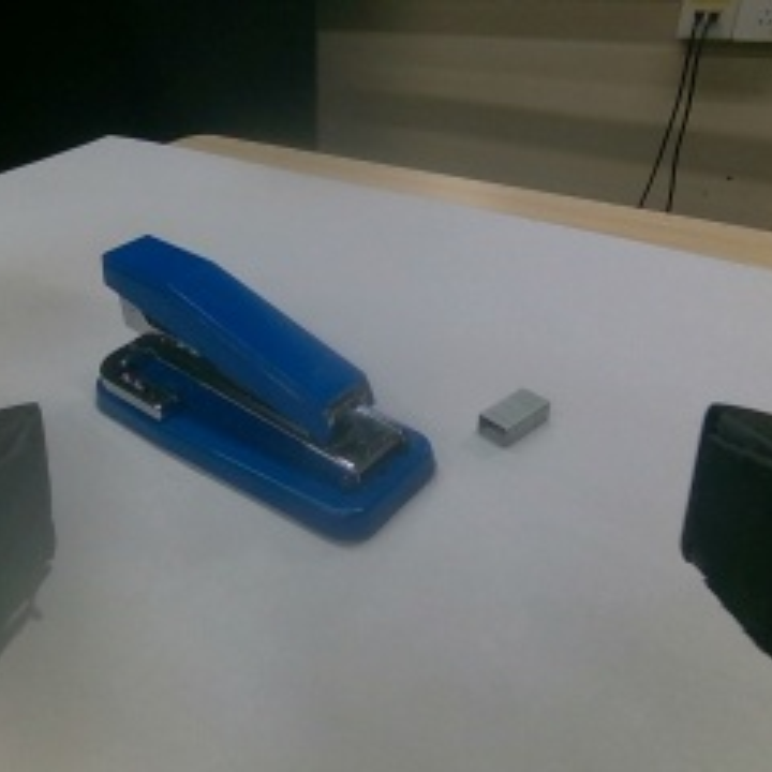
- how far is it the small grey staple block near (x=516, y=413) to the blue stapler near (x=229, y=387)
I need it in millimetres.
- Taking depth into account, the small grey staple block near (x=516, y=413) and the blue stapler near (x=229, y=387) are 99 mm apart.
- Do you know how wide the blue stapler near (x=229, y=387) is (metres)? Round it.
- The blue stapler near (x=229, y=387) is roughly 0.06 m across.
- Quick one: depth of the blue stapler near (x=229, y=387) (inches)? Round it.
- Measured from the camera, the blue stapler near (x=229, y=387) is 9 in away.
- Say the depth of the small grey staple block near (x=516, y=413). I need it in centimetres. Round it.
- The camera sees the small grey staple block near (x=516, y=413) at a depth of 24 cm.
